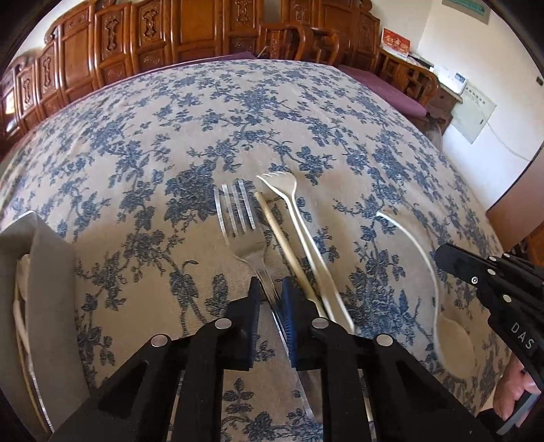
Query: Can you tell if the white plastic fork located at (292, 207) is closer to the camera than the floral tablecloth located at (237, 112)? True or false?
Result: true
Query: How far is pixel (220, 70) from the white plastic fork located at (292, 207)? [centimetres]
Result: Somewhere around 40.4 centimetres.
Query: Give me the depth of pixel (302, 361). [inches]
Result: About 2.5 inches from the camera.
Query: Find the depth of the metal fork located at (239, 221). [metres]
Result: About 0.154 metres.
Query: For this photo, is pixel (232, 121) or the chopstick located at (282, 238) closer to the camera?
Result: The chopstick located at (282, 238) is closest.
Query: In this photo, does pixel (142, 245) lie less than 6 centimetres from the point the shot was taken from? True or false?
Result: false
